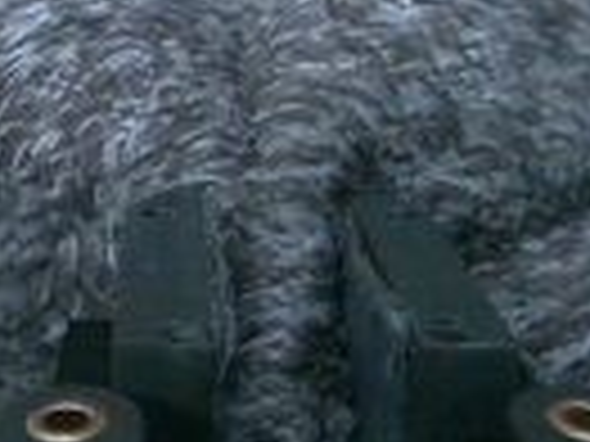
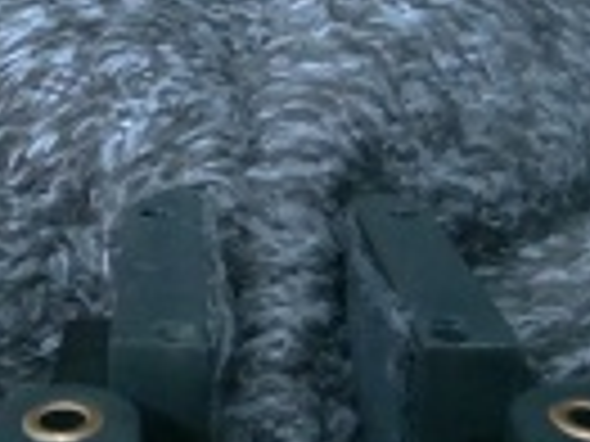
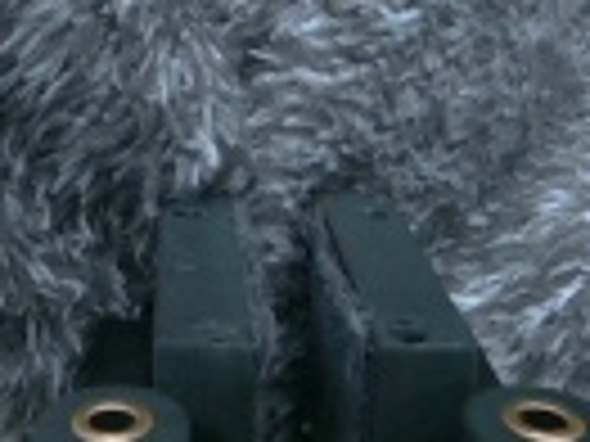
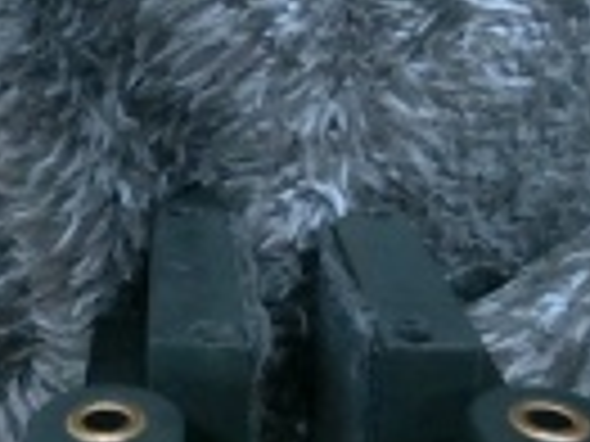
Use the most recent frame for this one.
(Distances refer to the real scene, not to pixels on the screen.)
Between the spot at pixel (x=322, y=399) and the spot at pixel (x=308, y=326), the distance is 1.1 centimeters.
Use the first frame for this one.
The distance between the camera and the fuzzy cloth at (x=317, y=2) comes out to 10.1 centimeters.
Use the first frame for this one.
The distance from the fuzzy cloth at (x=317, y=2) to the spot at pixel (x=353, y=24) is 0.5 centimeters.
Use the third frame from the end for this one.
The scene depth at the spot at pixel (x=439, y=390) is 7.6 centimeters.
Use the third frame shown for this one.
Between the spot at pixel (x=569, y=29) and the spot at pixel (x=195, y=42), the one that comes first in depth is the spot at pixel (x=195, y=42).
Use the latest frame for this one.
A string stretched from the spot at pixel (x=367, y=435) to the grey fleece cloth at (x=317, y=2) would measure 5.2 centimeters.
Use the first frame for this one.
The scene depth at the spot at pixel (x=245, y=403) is 8.4 centimeters.
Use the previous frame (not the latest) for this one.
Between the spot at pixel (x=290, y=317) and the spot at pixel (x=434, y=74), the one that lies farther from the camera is the spot at pixel (x=434, y=74).
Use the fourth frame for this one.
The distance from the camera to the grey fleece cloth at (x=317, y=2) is 11.1 centimeters.
